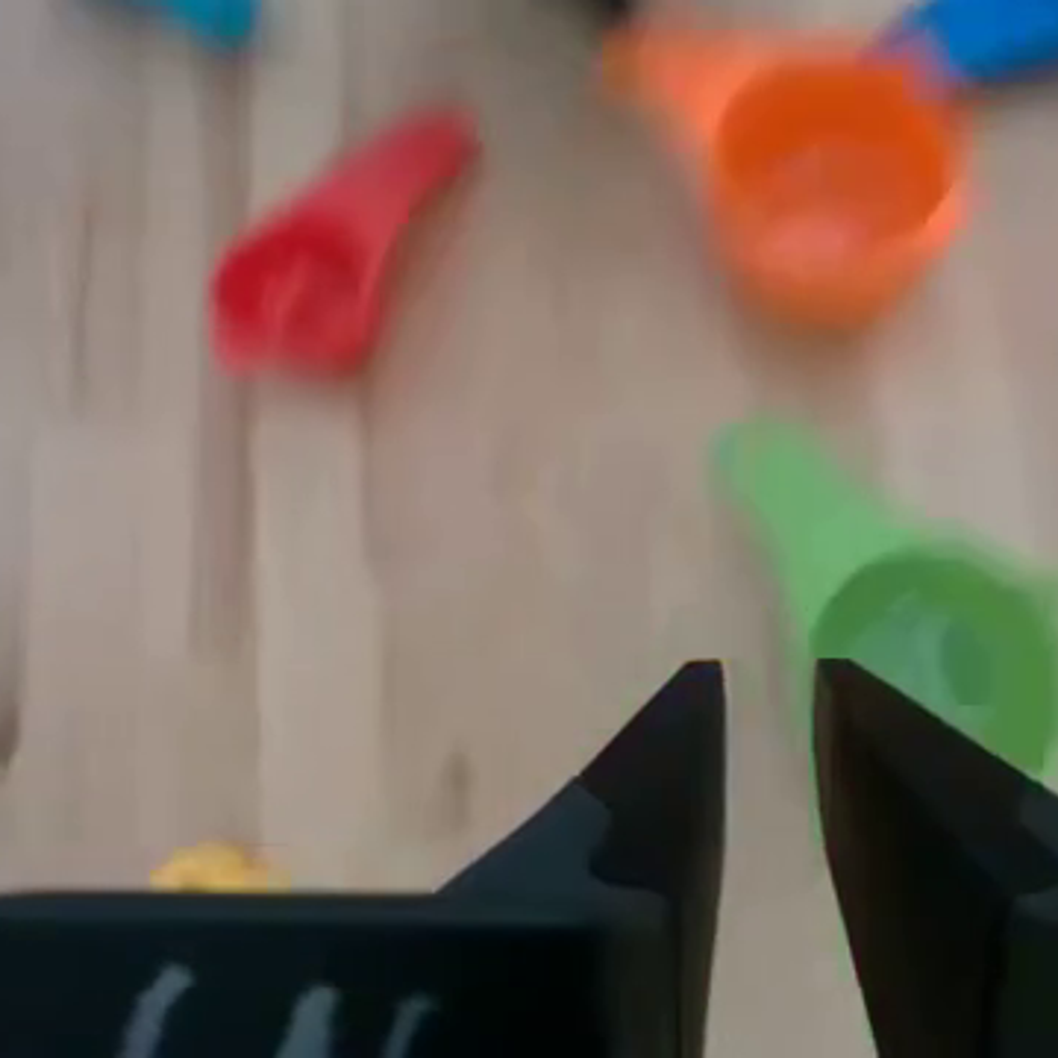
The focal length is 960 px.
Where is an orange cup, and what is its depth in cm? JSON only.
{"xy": [806, 127], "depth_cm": 33.3}
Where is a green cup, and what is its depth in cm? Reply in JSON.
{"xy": [918, 603], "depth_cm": 29.2}
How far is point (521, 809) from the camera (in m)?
0.32
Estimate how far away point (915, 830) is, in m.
0.07
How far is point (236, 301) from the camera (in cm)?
34.7
